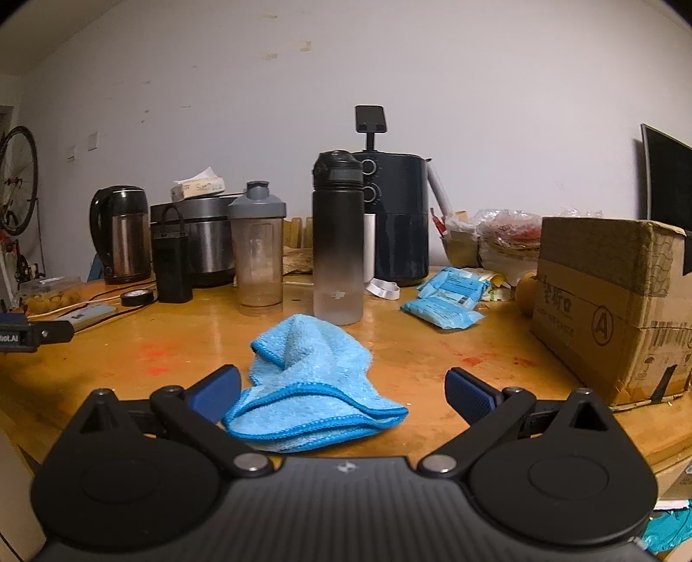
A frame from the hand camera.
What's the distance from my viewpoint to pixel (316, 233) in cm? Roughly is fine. 44
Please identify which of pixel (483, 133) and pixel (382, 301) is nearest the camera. pixel (382, 301)
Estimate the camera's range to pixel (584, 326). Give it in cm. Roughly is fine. 27
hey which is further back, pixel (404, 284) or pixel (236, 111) pixel (236, 111)
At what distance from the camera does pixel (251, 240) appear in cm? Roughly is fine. 47
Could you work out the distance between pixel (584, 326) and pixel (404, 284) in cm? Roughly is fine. 45
